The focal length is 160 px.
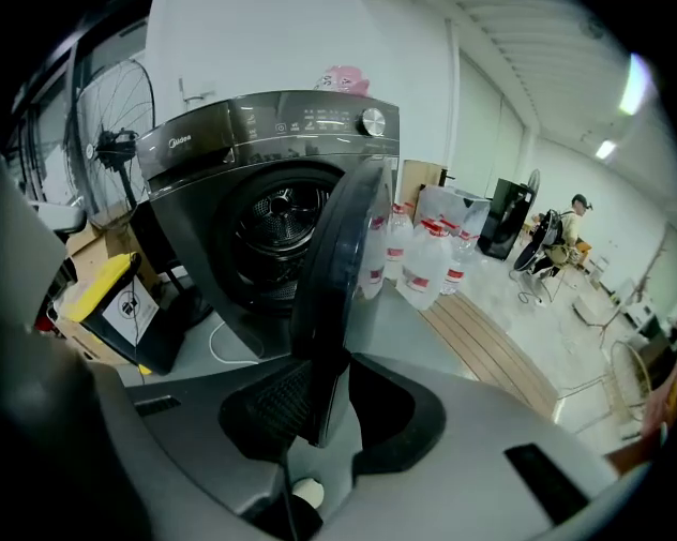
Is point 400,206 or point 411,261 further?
point 400,206

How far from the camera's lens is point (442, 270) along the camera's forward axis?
0.763 metres

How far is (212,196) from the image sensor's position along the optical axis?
0.247 m

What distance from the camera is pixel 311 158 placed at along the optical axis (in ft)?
0.927

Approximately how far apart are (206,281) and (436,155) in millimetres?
1903

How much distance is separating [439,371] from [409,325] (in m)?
0.271

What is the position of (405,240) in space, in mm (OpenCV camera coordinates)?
(403, -181, 926)

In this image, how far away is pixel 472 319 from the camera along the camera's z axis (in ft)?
3.000

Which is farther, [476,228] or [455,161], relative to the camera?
[455,161]

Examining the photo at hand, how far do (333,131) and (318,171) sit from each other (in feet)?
0.295

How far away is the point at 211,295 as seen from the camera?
368 mm

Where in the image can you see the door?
(336, 252)

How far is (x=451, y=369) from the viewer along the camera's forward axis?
586 mm

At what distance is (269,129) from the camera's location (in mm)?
223

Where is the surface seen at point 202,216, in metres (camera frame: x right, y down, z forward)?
(-0.273, -0.110, 0.260)

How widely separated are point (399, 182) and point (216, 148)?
1.365 meters

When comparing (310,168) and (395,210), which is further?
(395,210)

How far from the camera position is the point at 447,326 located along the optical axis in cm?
85.2
